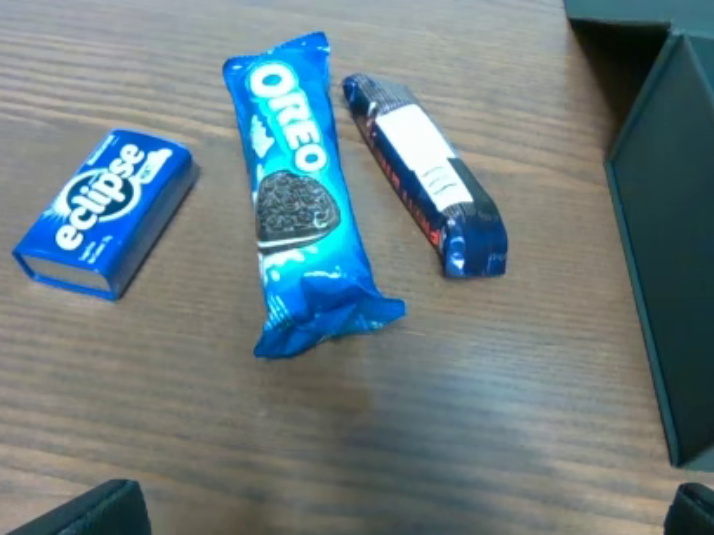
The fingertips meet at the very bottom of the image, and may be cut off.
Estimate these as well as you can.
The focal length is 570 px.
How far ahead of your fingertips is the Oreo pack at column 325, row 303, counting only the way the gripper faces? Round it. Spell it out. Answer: eleven centimetres
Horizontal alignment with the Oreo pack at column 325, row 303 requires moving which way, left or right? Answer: left
